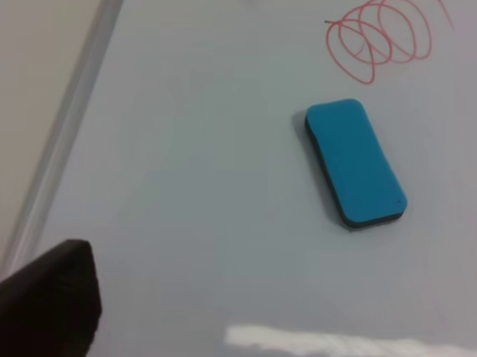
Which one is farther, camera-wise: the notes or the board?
notes

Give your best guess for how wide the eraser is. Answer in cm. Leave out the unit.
4.9

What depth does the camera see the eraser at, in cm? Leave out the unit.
37.6

